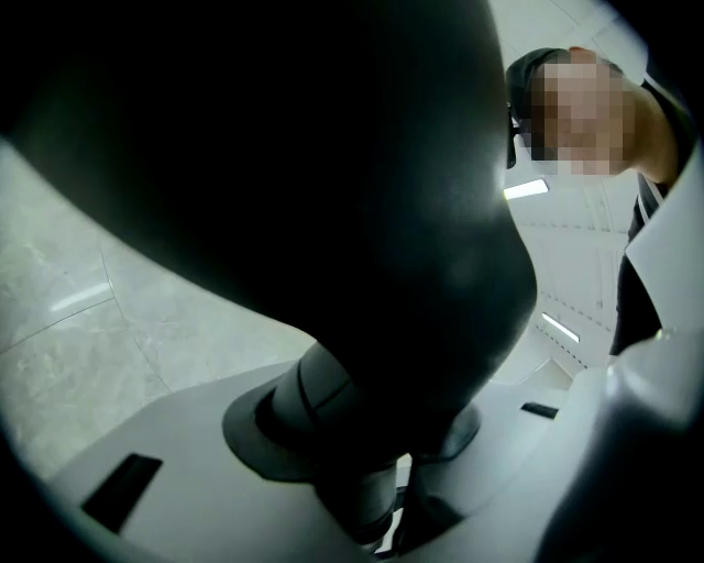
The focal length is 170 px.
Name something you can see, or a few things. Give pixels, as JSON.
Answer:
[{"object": "dark bulk", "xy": [330, 165]}]

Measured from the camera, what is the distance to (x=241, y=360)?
0.417 meters
